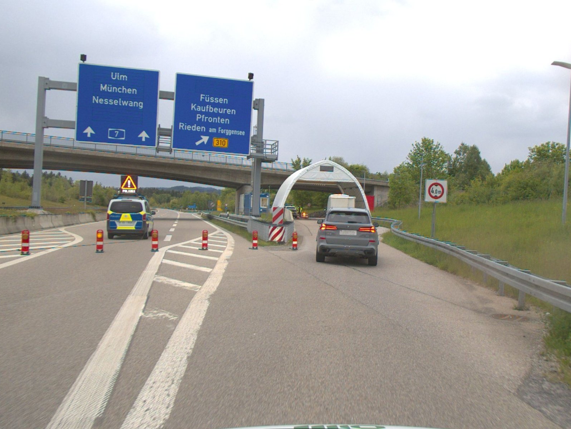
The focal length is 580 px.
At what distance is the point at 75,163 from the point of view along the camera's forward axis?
7126 cm

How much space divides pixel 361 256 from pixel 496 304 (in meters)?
6.80

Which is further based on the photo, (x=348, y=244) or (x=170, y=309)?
(x=348, y=244)

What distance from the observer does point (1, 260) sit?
1684cm

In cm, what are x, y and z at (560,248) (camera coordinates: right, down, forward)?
(863, 101, 1777)

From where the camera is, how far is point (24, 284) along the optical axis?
11543mm

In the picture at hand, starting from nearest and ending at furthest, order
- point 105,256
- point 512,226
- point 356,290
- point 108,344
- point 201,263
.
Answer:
point 108,344
point 356,290
point 201,263
point 105,256
point 512,226

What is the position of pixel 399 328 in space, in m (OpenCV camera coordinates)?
(1.52, 1.45, 7.64)

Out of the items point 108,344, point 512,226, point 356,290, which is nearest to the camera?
point 108,344

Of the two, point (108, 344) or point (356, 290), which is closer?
point (108, 344)

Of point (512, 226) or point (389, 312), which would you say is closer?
point (389, 312)

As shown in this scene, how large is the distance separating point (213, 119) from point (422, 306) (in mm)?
32086

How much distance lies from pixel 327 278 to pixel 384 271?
3716 mm

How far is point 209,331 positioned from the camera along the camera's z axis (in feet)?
24.0

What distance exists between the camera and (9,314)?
828 centimetres

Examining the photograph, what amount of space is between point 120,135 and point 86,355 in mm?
34901

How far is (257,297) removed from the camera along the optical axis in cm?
1033

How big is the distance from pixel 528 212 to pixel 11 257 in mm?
23926

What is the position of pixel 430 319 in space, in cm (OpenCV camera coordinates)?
(217, 149, 856)

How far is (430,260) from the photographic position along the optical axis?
20.0 metres

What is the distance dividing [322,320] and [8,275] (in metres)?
8.22

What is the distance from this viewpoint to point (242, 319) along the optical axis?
8.23 meters

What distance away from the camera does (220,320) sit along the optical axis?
816cm
